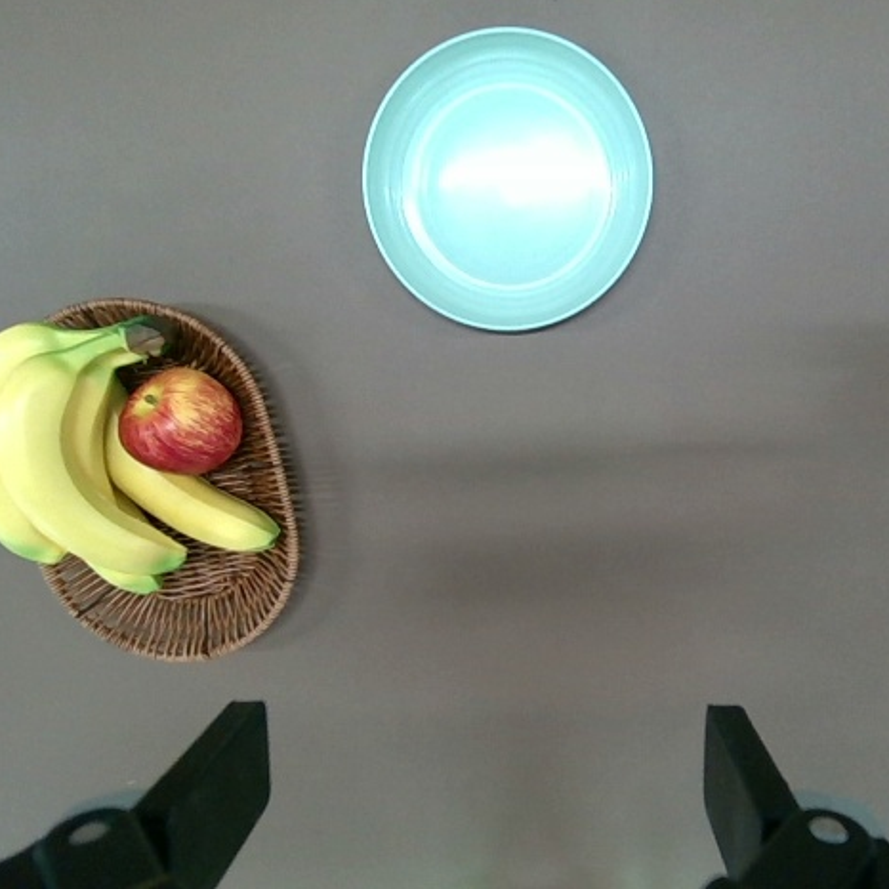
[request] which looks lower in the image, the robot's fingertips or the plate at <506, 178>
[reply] the robot's fingertips
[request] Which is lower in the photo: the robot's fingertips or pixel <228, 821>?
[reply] pixel <228, 821>
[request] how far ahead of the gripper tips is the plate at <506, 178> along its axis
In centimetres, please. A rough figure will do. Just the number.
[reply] 37
